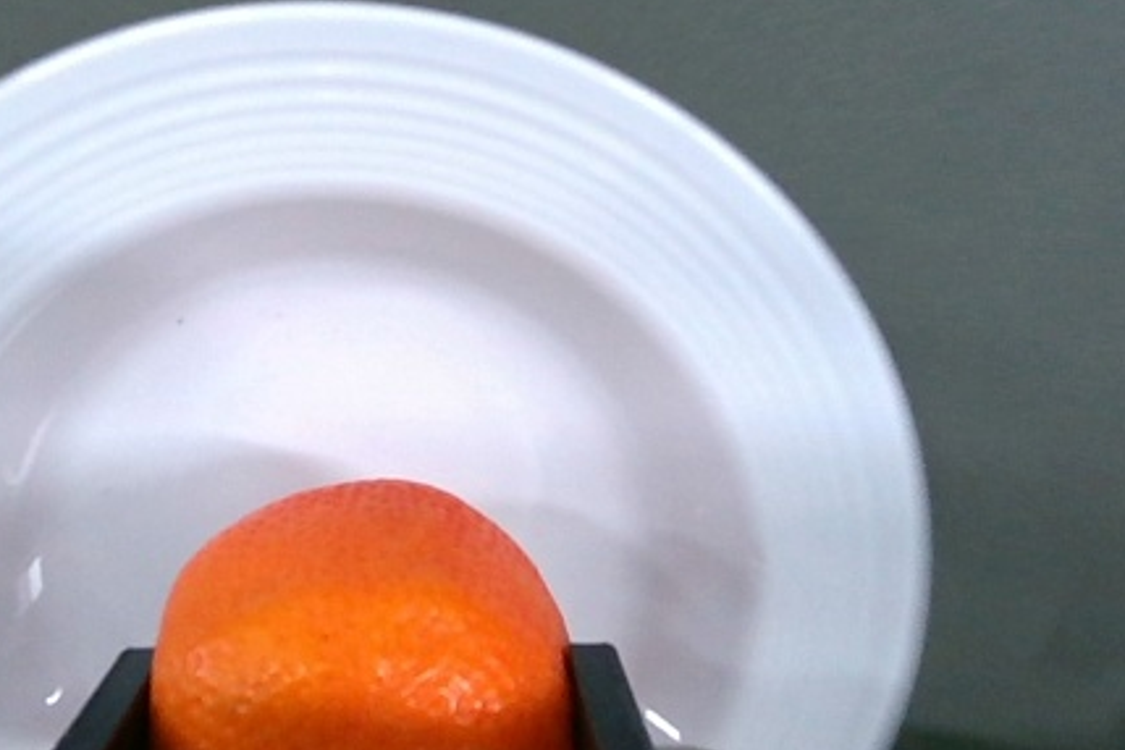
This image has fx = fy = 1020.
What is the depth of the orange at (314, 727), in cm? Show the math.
Actual span ~ 5.7 cm
Opposite edges: (152, 736), (571, 714)
Apparent span = sqrt((571 - 152)**2 + (736 - 714)**2) = 420 px
Depth = focal length * actual span / apparent span = 1020 * 5.7 / 420 = 13.8 cm
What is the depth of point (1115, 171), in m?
0.203
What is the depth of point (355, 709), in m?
0.128
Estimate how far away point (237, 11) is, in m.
0.167
